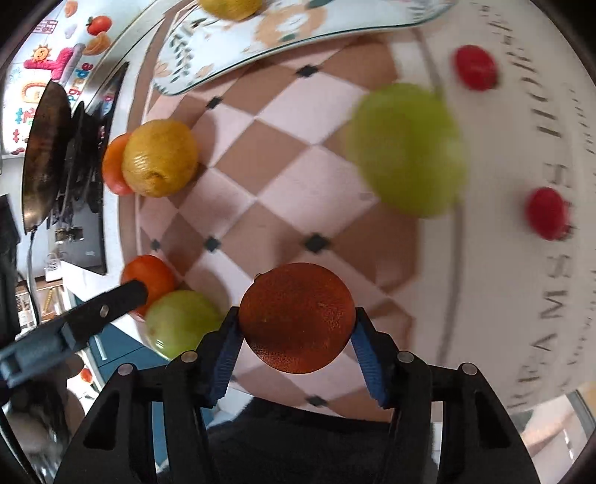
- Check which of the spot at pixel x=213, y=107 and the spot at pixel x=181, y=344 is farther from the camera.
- the spot at pixel x=213, y=107
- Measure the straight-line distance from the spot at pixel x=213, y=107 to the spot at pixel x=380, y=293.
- 7.5 inches
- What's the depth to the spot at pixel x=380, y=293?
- 5.0 inches
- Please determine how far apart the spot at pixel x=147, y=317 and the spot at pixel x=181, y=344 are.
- 1.4 inches
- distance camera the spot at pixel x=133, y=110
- 8.3 inches
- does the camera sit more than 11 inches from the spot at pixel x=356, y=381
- nope
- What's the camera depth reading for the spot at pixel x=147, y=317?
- 5.4 inches
